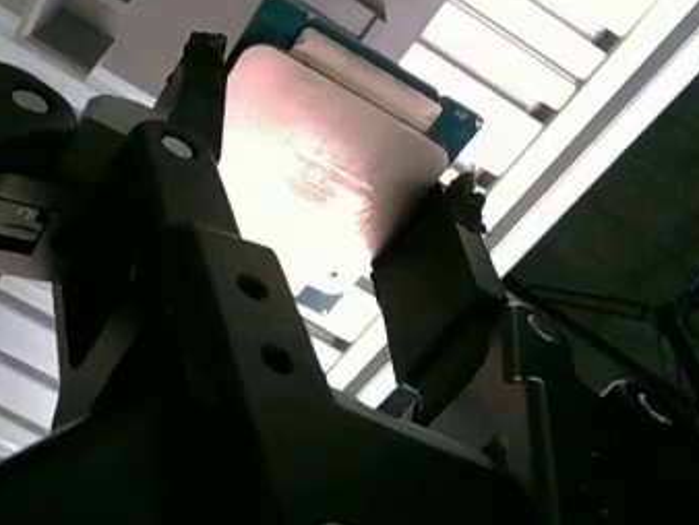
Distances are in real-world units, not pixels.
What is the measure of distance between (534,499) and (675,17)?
0.314 meters

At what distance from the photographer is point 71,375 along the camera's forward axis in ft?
0.331

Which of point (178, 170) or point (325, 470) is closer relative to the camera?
point (325, 470)

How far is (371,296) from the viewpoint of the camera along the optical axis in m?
0.429

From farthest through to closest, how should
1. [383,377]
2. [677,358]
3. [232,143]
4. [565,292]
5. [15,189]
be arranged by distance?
[565,292] → [677,358] → [383,377] → [232,143] → [15,189]

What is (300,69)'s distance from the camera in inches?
5.37

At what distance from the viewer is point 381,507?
0.235 feet

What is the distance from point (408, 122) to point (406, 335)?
37 mm

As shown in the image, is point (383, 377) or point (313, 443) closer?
point (313, 443)

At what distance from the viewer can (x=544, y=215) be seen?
0.401 meters

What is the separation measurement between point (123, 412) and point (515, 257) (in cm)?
35.4

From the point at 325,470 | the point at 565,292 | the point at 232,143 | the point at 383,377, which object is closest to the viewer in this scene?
the point at 325,470

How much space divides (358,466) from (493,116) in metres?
0.318

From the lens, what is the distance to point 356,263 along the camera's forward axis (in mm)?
160

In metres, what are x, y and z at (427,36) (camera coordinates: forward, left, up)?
(0.353, -0.033, 0.097)

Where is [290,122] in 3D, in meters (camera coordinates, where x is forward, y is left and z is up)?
(0.142, 0.010, 0.024)

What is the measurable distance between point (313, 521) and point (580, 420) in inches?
1.84

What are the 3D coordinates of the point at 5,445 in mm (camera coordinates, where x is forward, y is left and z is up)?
(488, 210, -112)

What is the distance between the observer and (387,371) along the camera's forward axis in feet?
1.490

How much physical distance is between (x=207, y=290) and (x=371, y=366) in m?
0.376

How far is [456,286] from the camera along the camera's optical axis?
0.137 meters

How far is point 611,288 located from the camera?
4.691 feet

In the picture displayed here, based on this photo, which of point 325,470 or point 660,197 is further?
point 660,197
